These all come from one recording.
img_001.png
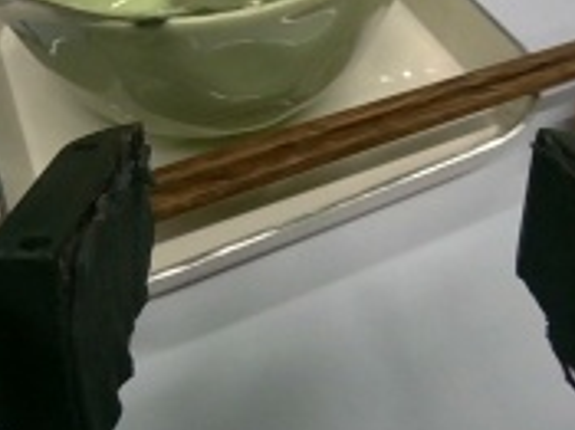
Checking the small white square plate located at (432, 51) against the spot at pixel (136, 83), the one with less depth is the spot at pixel (136, 83).
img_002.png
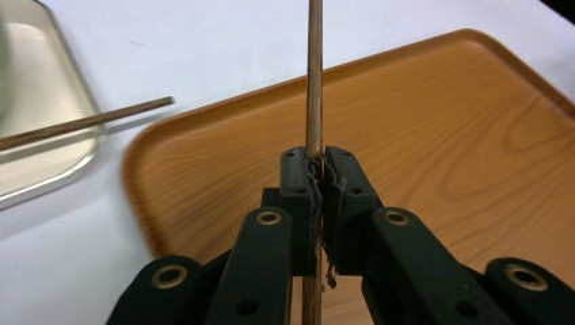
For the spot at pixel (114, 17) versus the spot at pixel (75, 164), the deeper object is the spot at pixel (114, 17).
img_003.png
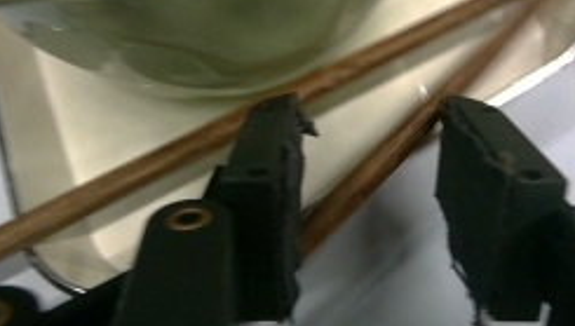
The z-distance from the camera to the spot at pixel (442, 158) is 9.1 centimeters.
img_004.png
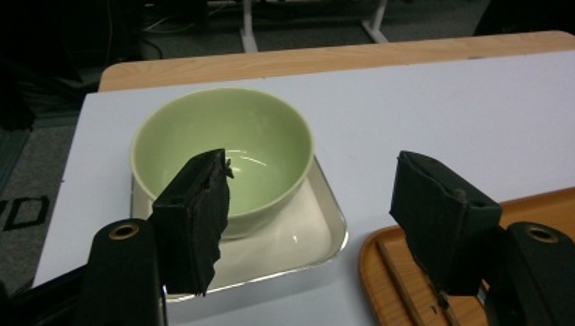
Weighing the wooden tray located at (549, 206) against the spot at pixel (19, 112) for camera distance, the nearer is the wooden tray located at (549, 206).
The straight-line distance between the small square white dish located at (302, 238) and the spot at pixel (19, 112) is 128.9 centimeters.
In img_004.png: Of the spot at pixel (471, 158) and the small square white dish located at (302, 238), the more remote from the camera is the spot at pixel (471, 158).
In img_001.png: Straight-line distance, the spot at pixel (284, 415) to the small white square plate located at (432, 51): 12.8 centimeters.
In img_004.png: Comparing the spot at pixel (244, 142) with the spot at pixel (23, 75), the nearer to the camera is the spot at pixel (244, 142).
